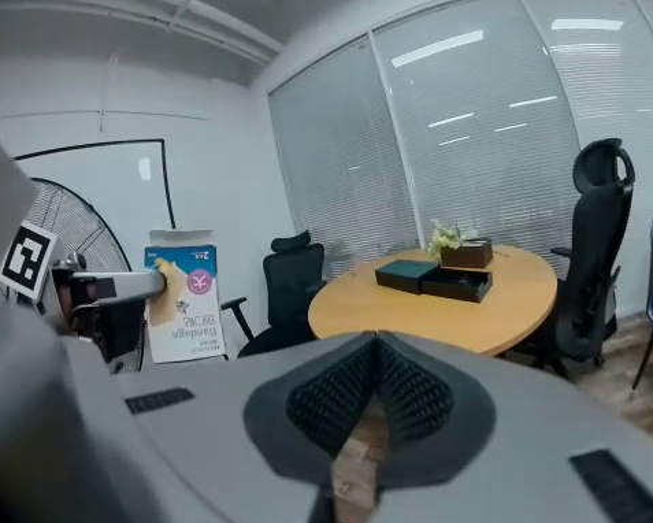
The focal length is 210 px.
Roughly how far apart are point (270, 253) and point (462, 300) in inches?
62.40

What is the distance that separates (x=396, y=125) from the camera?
108.9 centimetres

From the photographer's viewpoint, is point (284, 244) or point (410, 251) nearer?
point (410, 251)

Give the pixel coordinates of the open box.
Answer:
(468, 284)

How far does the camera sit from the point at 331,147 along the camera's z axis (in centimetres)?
142.6

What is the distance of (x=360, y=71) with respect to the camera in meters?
1.095

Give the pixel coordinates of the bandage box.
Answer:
[185,299]

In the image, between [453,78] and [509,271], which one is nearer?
[509,271]

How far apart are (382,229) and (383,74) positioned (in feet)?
3.609

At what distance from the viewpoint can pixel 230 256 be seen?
5.304ft

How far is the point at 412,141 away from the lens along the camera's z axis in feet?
3.539

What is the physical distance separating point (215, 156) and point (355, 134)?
3.787ft

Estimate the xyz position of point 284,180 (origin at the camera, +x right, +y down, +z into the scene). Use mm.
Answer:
(-402, -719, 1791)

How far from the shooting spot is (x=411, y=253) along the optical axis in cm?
119.3

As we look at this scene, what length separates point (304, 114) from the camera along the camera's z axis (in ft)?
4.815

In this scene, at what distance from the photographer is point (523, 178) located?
2.480 ft

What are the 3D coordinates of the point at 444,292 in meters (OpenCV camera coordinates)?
(0.367, 0.108, 0.587)

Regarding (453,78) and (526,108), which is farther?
(453,78)

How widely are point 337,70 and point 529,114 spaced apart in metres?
1.379
